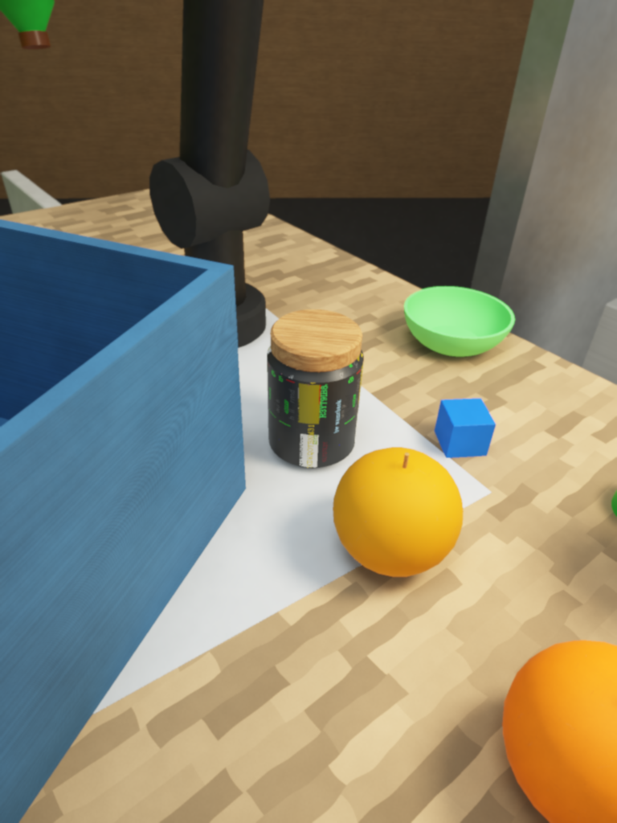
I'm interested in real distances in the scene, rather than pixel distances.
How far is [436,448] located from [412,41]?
114.16 inches

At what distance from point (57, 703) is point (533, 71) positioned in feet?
3.27

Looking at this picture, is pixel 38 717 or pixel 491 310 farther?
pixel 491 310

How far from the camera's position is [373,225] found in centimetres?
280.0

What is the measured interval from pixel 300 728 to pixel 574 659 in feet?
0.44

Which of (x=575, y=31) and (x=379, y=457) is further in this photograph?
(x=575, y=31)

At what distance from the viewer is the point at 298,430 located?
0.40 meters

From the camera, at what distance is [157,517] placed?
0.974 feet

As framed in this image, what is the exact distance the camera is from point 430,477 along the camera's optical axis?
324mm

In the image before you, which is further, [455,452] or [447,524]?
[455,452]

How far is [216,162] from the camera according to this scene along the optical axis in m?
0.46

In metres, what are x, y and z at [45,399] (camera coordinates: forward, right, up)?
(0.208, -0.096, 0.004)

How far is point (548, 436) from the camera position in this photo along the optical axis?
18.34 inches

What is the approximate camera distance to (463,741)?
28.0 cm

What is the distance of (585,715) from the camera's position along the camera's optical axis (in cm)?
22.2

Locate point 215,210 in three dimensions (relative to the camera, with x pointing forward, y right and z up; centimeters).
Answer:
(47.5, -7.7, 16.7)

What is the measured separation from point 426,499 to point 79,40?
3.06 meters
